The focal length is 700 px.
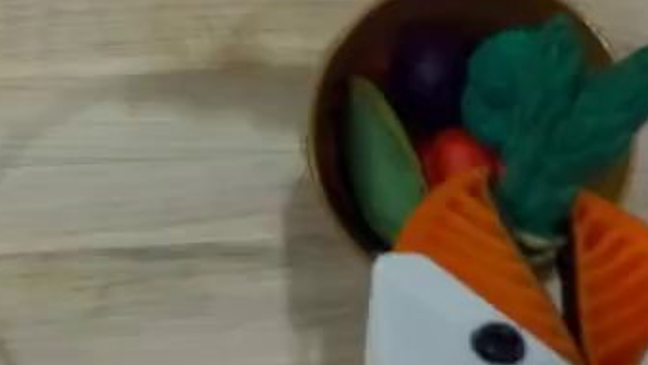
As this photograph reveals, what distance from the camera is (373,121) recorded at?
0.311 m

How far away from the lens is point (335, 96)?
0.313 meters

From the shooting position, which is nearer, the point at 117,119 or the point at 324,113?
the point at 324,113

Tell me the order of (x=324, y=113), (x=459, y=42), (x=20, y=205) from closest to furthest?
(x=324, y=113) < (x=459, y=42) < (x=20, y=205)

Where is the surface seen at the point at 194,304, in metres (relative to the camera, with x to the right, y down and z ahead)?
(-0.069, 0.066, 0.376)

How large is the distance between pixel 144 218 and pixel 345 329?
12.4 cm

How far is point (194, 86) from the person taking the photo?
0.381 m

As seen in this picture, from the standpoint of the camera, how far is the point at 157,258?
0.376 metres

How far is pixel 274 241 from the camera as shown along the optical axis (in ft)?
1.246

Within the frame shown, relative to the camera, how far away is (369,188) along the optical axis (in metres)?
0.308

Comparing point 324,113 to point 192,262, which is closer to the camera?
point 324,113

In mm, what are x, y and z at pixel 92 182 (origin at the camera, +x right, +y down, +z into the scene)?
(-123, 0, 376)

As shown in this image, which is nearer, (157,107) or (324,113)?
(324,113)

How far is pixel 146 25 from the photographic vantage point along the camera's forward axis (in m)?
0.381

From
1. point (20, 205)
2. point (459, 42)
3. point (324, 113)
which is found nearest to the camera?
point (324, 113)

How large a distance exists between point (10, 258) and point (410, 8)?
0.243m

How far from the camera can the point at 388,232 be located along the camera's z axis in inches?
12.12

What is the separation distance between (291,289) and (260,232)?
1.39 inches

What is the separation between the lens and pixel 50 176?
0.375 meters

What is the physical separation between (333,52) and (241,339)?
6.80 inches

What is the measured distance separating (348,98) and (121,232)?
149 mm

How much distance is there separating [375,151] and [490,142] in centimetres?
5.3

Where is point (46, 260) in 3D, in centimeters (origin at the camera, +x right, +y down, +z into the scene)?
(-14.6, 4.1, 37.3)
